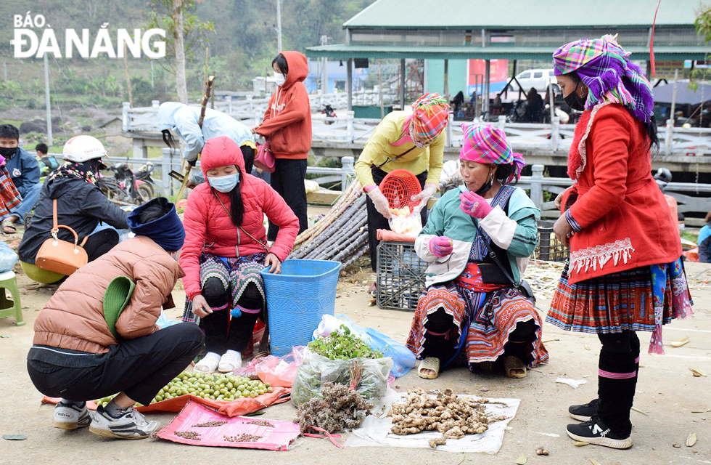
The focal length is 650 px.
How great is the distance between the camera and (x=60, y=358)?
2902mm

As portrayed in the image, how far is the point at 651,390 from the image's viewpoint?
3.75 m

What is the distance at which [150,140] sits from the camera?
21312 millimetres

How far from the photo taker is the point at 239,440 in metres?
3.13

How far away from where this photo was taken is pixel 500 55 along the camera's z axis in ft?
63.5

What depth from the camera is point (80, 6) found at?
40.2 m

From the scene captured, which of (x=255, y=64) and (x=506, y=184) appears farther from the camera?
(x=255, y=64)

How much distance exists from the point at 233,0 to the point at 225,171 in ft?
164

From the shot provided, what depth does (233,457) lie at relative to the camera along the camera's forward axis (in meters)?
3.00

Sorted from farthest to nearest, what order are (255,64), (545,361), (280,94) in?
(255,64)
(280,94)
(545,361)

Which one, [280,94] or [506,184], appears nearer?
[506,184]

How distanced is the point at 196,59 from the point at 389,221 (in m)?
41.0

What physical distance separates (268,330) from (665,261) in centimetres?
253

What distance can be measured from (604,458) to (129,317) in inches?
87.7

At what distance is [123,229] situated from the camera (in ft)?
20.5

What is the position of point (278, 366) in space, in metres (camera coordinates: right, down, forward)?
(-0.48, 0.84, 4.05)

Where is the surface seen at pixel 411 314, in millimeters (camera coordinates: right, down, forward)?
(474, 694, 5469)

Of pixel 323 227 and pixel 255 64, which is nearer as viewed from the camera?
pixel 323 227

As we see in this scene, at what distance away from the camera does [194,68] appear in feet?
133

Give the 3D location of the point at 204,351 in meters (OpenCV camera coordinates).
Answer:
(-1.03, 0.81, 4.42)

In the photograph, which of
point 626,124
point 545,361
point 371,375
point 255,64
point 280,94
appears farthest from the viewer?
point 255,64

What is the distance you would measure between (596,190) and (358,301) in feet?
11.2

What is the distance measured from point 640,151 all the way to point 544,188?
31.9 ft
